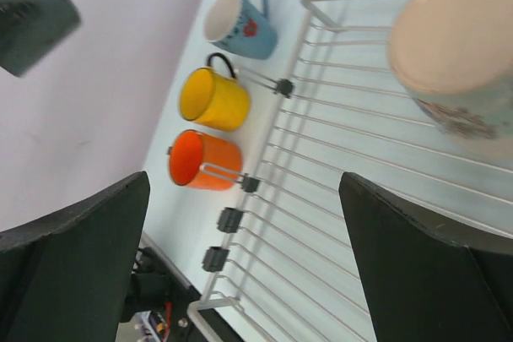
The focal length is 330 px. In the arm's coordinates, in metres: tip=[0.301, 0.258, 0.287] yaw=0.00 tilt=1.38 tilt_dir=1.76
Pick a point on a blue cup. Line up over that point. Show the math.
Blue cup: at (236, 27)
Going straight down, the gripper lands at: (435, 235)
Error right in the image ≈ -0.161 m
Error up in the image ≈ 0.290 m
Image right, in the arm's axes = (cos(yaw), sin(yaw)) = (cos(0.00), sin(0.00)) = (1.000, 0.000)
Image up, in the arm's axes = (-sin(yaw), cos(yaw)) = (0.000, 1.000)
Move = error right × image right + error up × image up = -0.161 × (1.000, 0.000) + 0.290 × (0.000, 1.000) = (-0.161, 0.290) m
New position = tip + move = (0.301, 0.258) + (-0.161, 0.290) = (0.140, 0.548) m
Length of the move = √((-0.161)² + 0.290²) = 0.332 m
Lined up to begin with (within 0.02 m)? 0.332 ≥ 0.02, so no
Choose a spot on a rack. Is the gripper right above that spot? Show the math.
Rack: at (285, 276)
Going straight down, the gripper lands at: (435, 235)
Error right in the image ≈ -0.188 m
Error up in the image ≈ -0.032 m
Image right, in the arm's axes = (cos(yaw), sin(yaw)) = (cos(0.00), sin(0.00)) = (1.000, 0.000)
Image up, in the arm's axes = (-sin(yaw), cos(yaw)) = (0.000, 1.000)
Move = error right × image right + error up × image up = -0.188 × (1.000, 0.000) + (-0.032) × (0.000, 1.000) = (-0.188, -0.032) m
New position = tip + move = (0.301, 0.258) + (-0.188, -0.032) = (0.113, 0.226) m
Length of the move = √((-0.188)² + (-0.032)²) = 0.191 m
Lined up (within 0.02 m)? 0.191 ≥ 0.02, so no
